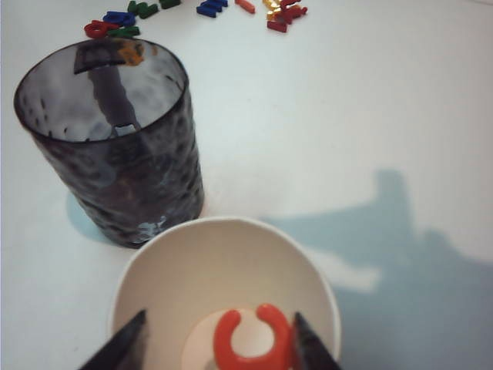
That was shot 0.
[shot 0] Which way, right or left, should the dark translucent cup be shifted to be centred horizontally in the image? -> right
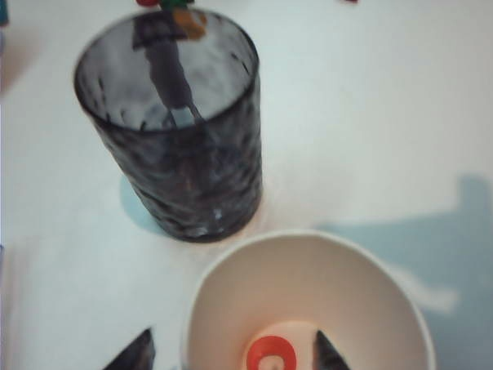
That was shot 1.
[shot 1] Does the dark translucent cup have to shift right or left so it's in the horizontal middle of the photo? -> right
